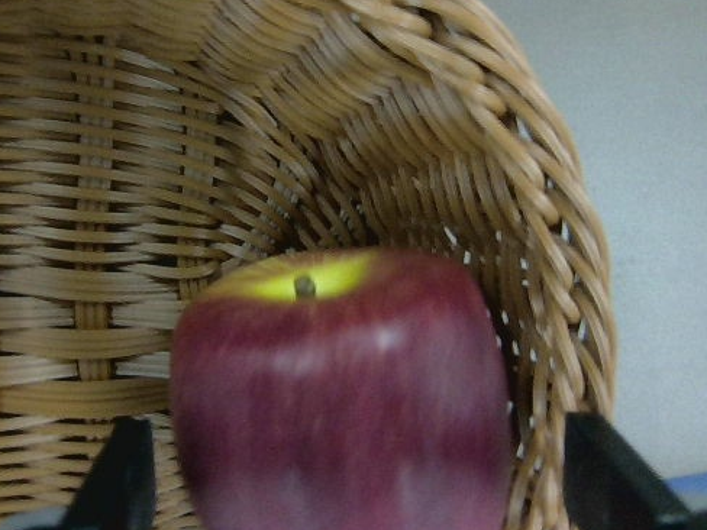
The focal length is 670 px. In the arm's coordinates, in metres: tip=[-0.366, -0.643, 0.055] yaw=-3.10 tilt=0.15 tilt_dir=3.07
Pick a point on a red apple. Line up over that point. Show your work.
Red apple: at (341, 380)
Going straight down, the gripper lands at: (354, 432)
Gap right in the image: about -0.007 m
Gap up in the image: about 0.022 m
Image right, in the arm's axes = (cos(yaw), sin(yaw)) = (cos(-3.10), sin(-3.10)) = (-0.999, -0.042)
Image up, in the arm's axes = (-sin(yaw), cos(yaw)) = (0.042, -0.999)
Move = gap right * image right + gap up * image up = -0.007 * (-0.999, -0.042) + 0.022 * (0.042, -0.999) = (0.008, -0.022) m
New position = tip + move = (-0.366, -0.643) + (0.008, -0.022) = (-0.358, -0.665) m
Length of the move = sqrt(0.008^2 + (-0.022)^2) = 0.023 m
Lined up before moving (within 0.02 m)? 0.023 >= 0.02, so no
